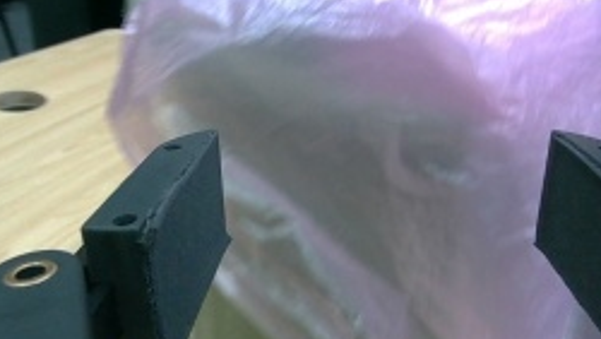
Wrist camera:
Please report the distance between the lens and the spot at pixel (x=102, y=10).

1601 millimetres

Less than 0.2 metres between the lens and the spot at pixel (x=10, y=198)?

no

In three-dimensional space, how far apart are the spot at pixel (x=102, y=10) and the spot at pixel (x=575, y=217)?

1710 millimetres

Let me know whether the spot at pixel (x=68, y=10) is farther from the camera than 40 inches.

yes

